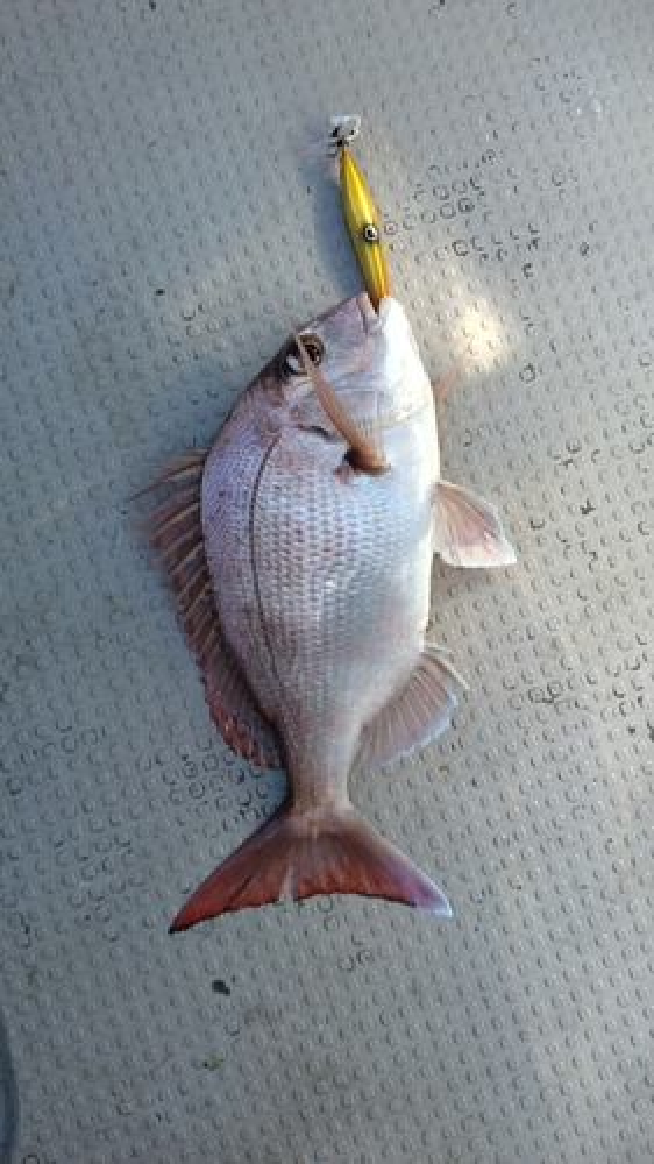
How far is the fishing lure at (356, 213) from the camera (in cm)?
47.3
